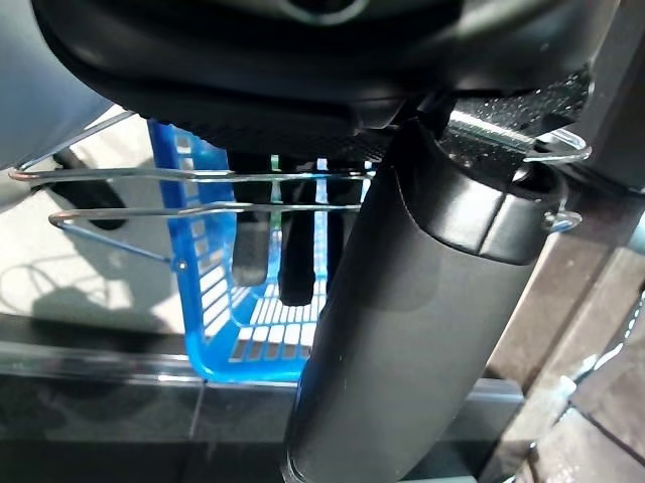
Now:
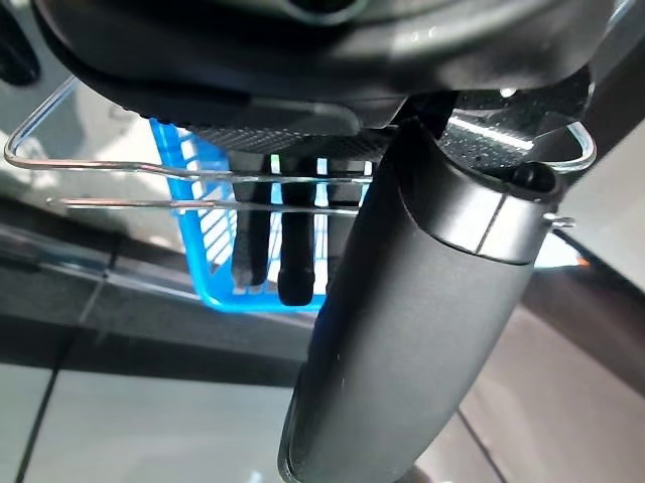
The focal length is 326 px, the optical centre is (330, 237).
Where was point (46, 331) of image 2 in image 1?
[156, 456]
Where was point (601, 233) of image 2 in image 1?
out of view
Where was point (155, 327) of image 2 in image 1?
[255, 433]
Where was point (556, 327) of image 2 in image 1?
out of view
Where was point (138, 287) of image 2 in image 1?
[231, 391]
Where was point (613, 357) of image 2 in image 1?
out of view
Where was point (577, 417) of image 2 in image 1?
out of view
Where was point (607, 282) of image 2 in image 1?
out of view
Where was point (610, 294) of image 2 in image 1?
out of view
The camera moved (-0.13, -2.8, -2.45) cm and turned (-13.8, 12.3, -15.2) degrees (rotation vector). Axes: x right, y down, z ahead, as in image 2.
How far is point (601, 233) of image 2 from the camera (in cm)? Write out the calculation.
Same point in image 1: out of view, so can't triangulate
Estimated depth: about 65.9 cm
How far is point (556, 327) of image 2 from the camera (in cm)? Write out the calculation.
Same point in image 1: out of view, so can't triangulate
Estimated depth: about 86.3 cm
